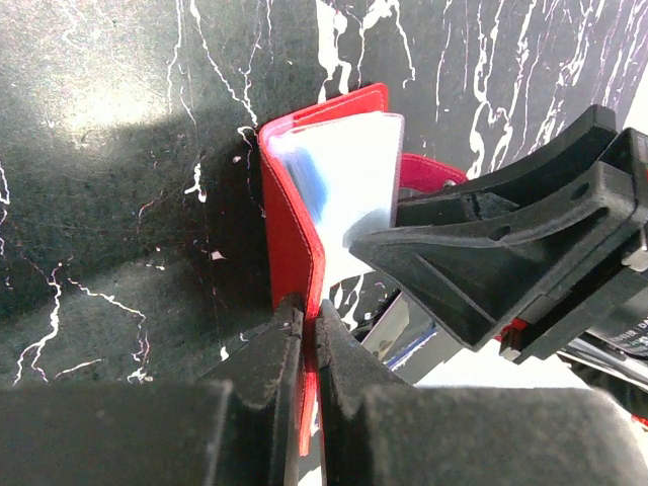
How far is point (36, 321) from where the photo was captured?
14.6cm

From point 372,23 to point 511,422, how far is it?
20.2cm

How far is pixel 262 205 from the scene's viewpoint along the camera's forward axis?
0.197m

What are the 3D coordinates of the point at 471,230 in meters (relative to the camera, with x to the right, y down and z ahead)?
(0.062, -0.005, 0.187)

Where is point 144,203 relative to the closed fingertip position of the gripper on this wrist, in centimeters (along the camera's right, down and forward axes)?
(-6.0, -3.4, 0.8)

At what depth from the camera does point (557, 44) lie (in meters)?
0.340

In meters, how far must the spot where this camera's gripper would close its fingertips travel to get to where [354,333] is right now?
0.160

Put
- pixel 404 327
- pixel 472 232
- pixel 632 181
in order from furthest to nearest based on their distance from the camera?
pixel 404 327 → pixel 472 232 → pixel 632 181

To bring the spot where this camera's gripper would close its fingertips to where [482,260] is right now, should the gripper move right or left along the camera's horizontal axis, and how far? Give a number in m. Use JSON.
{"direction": "right", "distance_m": 0.074}

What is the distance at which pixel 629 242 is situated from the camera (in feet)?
0.478

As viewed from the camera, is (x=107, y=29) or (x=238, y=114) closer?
(x=107, y=29)

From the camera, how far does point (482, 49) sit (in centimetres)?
27.0

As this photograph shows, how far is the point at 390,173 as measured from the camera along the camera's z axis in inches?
8.23

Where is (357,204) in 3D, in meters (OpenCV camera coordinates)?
(0.016, -0.018, 0.209)

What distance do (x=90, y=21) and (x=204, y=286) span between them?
0.108 metres

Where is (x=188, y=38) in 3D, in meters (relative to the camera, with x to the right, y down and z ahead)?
(-0.045, -0.068, 0.145)

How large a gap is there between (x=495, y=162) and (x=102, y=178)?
0.294 meters

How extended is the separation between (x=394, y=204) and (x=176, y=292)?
113 millimetres

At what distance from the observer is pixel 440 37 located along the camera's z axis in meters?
0.238

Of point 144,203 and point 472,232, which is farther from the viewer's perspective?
point 472,232

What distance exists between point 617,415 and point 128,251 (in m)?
0.159

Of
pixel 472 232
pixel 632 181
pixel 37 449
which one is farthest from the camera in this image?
pixel 472 232

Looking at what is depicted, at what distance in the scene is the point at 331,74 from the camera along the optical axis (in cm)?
19.5

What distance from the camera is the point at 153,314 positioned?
0.586ft

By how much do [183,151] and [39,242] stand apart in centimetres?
5.6

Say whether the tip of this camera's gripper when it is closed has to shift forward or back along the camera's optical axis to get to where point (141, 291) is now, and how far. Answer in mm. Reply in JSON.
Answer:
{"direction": "forward", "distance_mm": 21}
